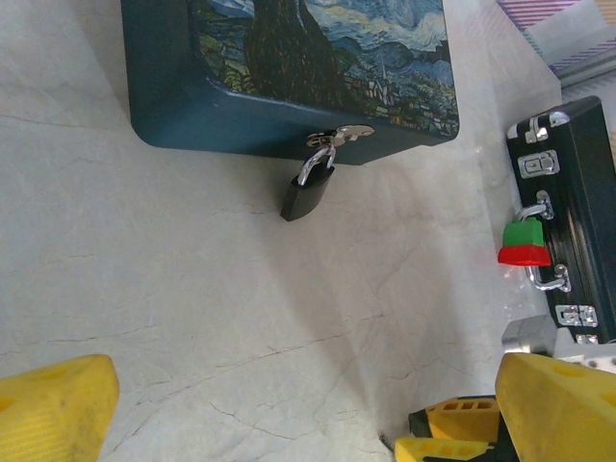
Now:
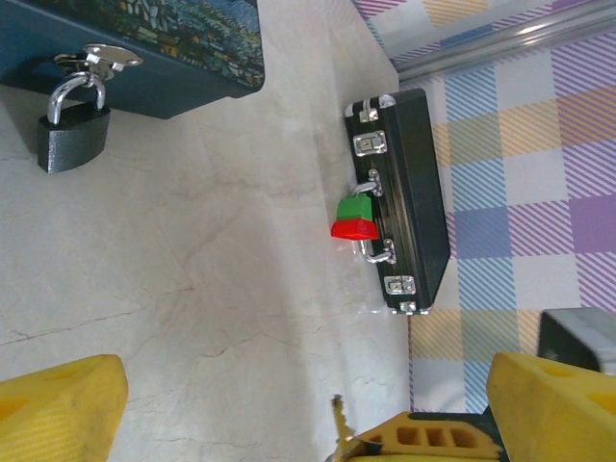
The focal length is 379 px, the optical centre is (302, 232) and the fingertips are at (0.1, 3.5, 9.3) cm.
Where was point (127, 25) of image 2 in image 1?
[370, 107]
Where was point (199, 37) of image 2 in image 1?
[413, 102]
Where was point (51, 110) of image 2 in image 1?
[302, 175]
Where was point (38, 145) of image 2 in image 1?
[285, 201]
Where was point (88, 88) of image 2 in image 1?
[326, 155]
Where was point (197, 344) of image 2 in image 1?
[388, 366]
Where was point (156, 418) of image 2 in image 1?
[359, 430]
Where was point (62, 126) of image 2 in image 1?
[305, 186]
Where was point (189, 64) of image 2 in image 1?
[407, 127]
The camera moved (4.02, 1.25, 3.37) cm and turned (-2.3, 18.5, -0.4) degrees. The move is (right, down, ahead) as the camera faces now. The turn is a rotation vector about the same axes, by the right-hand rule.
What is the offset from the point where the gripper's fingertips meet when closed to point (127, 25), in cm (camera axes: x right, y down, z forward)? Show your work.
Same point in image 1: (370, 107)
Lens distortion: small
Without the rotation = (370, 107) rotated by (2.3, -18.5, 0.4) degrees = (248, 91)
Shift in x = 248 - 127 = 121 px
Pixels from centre = 248 - 302 = -54 px
Depth = (focal length × move right - pixels from centre × move ahead) / shift = (379 × 4.02 - (-54) × 3.37) / 121 = (1523.58 - (-181.98)) / 121 = 1705.56 / 121 = 14.1 cm
Right of the camera = (x - centre x) × depth / focal length = (127 - 302) × 14.1 / 379 = -6.5 cm
Down from the camera = (y - centre y) × depth / focal length = (25 - 232) × 14.1 / 379 = -7.7 cm
From the fingertips = (right, down, depth) - fingertips = (-6.5, -7.7, 14.1) - (0.1, 3.5, 9.3) = (-6.6, -11.2, 4.8) cm
Between the fingers? no
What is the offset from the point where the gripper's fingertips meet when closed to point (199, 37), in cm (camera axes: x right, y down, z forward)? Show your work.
Same point in image 1: (413, 102)
Lens distortion: small
Without the rotation = (413, 102) rotated by (2.3, -18.5, 0.4) degrees = (289, 91)
Shift in x = 289 - 199 = 90 px
Pixels from centre = 289 - 302 = -13 px
Depth = (focal length × move right - pixels from centre × move ahead) / shift = (379 × 4.02 - (-13) × 3.37) / 90 = (1523.58 - (-43.81)) / 90 = 1567.39 / 90 = 17.4 cm
Right of the camera = (x - centre x) × depth / focal length = (199 - 302) × 17.4 / 379 = -4.7 cm
Down from the camera = (y - centre y) × depth / focal length = (37 - 232) × 17.4 / 379 = -9.0 cm
From the fingertips = (right, down, depth) - fingertips = (-4.7, -9.0, 17.4) - (0.1, 3.5, 9.3) = (-4.8, -12.5, 8.1) cm
Between the fingers? no
